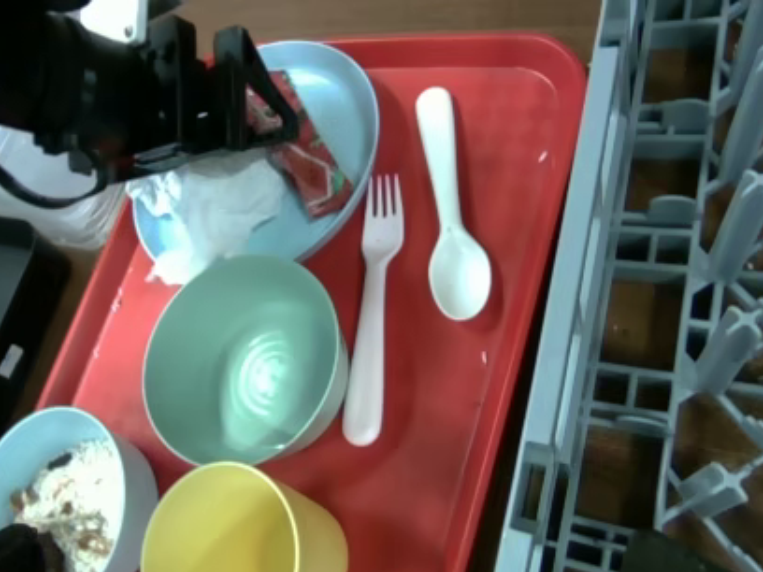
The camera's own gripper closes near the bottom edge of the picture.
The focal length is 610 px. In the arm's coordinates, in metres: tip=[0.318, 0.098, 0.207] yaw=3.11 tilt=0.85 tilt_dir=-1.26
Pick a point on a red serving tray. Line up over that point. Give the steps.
Red serving tray: at (403, 486)
Spot straight below the gripper: (496, 561)
Error right in the picture: about -0.045 m
Error up in the picture: about 0.037 m
Picture right, in the arm's axes = (cos(yaw), sin(yaw)) = (cos(3.11), sin(3.11)) = (-1.000, 0.032)
Picture up, in the arm's axes = (-sin(yaw), cos(yaw)) = (-0.032, -1.000)
Move = error right * picture right + error up * picture up = -0.045 * (-1.000, 0.032) + 0.037 * (-0.032, -1.000) = (0.044, -0.038) m
New position = tip + move = (0.318, 0.098) + (0.044, -0.038) = (0.362, 0.060) m
Length of the move = sqrt(0.044^2 + (-0.038)^2) = 0.058 m
Lined up to begin with (within 0.02 m)? 0.058 >= 0.02, so no
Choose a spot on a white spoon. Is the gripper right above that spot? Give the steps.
White spoon: at (460, 270)
Spot straight below the gripper: (496, 561)
Error right in the picture: about -0.007 m
Error up in the picture: about 0.150 m
Picture right, in the arm's axes = (cos(yaw), sin(yaw)) = (cos(3.11), sin(3.11)) = (-1.000, 0.032)
Picture up, in the arm's axes = (-sin(yaw), cos(yaw)) = (-0.032, -1.000)
Move = error right * picture right + error up * picture up = -0.007 * (-1.000, 0.032) + 0.150 * (-0.032, -1.000) = (0.002, -0.150) m
New position = tip + move = (0.318, 0.098) + (0.002, -0.150) = (0.320, -0.052) m
Length of the move = sqrt(0.002^2 + (-0.150)^2) = 0.150 m
Lined up (within 0.02 m)? 0.150 >= 0.02, so no
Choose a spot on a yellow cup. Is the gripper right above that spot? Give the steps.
Yellow cup: at (245, 544)
Spot straight below the gripper: (496, 561)
Error right in the picture: about -0.123 m
Error up in the picture: about 0.007 m
Picture right, in the arm's axes = (cos(yaw), sin(yaw)) = (cos(3.11), sin(3.11)) = (-1.000, 0.032)
Picture up, in the arm's axes = (-sin(yaw), cos(yaw)) = (-0.032, -1.000)
Move = error right * picture right + error up * picture up = -0.123 * (-1.000, 0.032) + 0.007 * (-0.032, -1.000) = (0.123, -0.011) m
New position = tip + move = (0.318, 0.098) + (0.123, -0.011) = (0.441, 0.087) m
Length of the move = sqrt(0.123^2 + (-0.011)^2) = 0.123 m
Lined up (within 0.02 m)? 0.123 >= 0.02, so no
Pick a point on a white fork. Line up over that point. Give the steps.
White fork: at (386, 208)
Spot straight below the gripper: (496, 561)
Error right in the picture: about -0.049 m
Error up in the picture: about 0.201 m
Picture right, in the arm's axes = (cos(yaw), sin(yaw)) = (cos(3.11), sin(3.11)) = (-1.000, 0.032)
Picture up, in the arm's axes = (-sin(yaw), cos(yaw)) = (-0.032, -1.000)
Move = error right * picture right + error up * picture up = -0.049 * (-1.000, 0.032) + 0.201 * (-0.032, -1.000) = (0.043, -0.203) m
New position = tip + move = (0.318, 0.098) + (0.043, -0.203) = (0.361, -0.105) m
Length of the move = sqrt(0.043^2 + (-0.203)^2) = 0.208 m
Lined up to begin with (within 0.02 m)? 0.208 >= 0.02, so no
